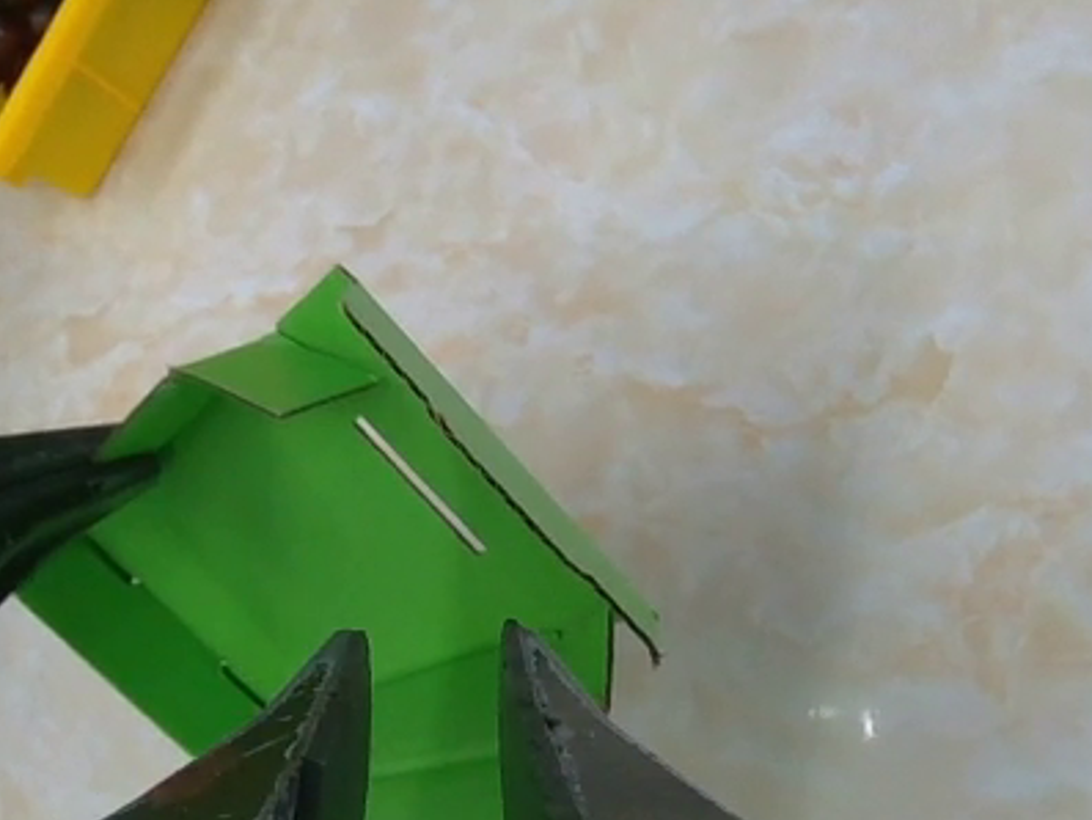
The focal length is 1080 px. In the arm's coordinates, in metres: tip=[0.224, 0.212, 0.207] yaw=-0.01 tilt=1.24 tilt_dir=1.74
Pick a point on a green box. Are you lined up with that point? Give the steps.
Green box: pixel (331, 496)
Going straight down, the gripper lands at: (757, 762)
Error right in the image ≈ -0.048 m
Error up in the image ≈ 0.044 m
Image right, in the arm's axes = (cos(yaw), sin(yaw)) = (cos(-0.01), sin(-0.01)) = (1.000, -0.010)
Image up, in the arm's axes = (-sin(yaw), cos(yaw)) = (0.010, 1.000)
Move = error right × image right + error up × image up = -0.048 × (1.000, -0.010) + 0.044 × (0.010, 1.000) = (-0.048, 0.044) m
Target = tip + move = (0.224, 0.212) + (-0.048, 0.044) = (0.176, 0.256) m
Distance to move = √((-0.048)² + 0.044²) = 0.065 m
Lined up (within 0.02 m)? 0.065 ≥ 0.02, so no
